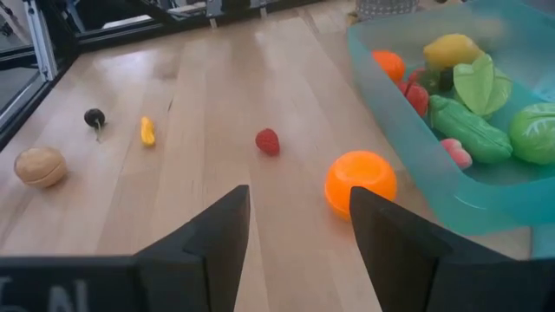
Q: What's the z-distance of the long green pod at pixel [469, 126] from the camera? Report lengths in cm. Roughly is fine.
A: about 24 centimetres
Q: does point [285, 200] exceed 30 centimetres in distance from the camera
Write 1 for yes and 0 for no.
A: 0
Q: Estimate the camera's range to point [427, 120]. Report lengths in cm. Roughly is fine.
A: about 29 centimetres
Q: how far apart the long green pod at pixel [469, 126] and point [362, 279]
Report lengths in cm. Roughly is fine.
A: about 16 centimetres
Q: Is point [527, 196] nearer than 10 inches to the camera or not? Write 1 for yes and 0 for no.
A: 1
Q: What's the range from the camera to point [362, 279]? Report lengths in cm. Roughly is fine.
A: about 19 centimetres
